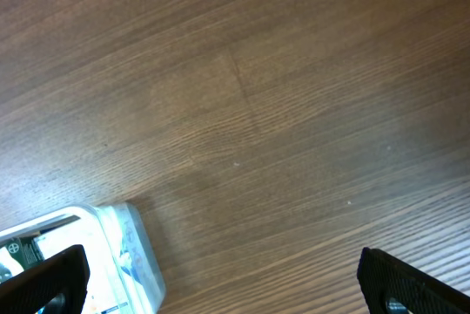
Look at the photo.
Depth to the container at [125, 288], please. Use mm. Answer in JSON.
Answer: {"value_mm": 251}
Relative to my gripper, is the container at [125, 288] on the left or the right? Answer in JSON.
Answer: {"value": "left"}
